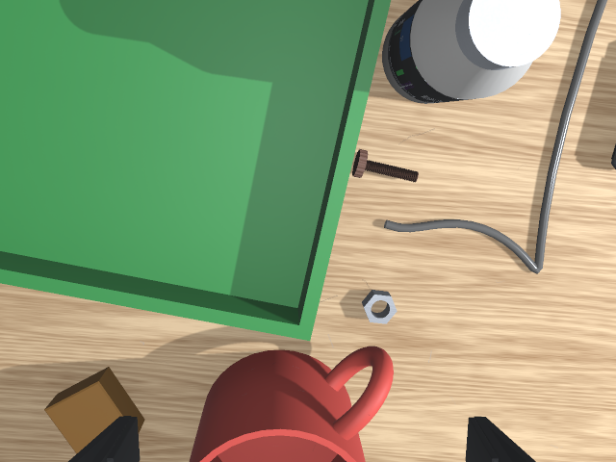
The mug @ <291, 408> nearer to the lens than the nut @ <385, 313>? (Y/N)
Answer: Y
The bottle @ <466, 46> nearer to the lens than the bolt @ <380, 168>? (Y/N)
Answer: Y
The spot at <426, 414> nearer to the lens than the spot at <207, 132>? (Y/N)
Answer: N
Give the depth of the block @ <90, 408> relative to the camera.
Answer: In this image, the depth of the block @ <90, 408> is roughly 0.274 m.
How far are the bottle @ <466, 46> and the block @ <90, 408> from each other?
Answer: The actual distance between the bottle @ <466, 46> and the block @ <90, 408> is close to 0.250 m.
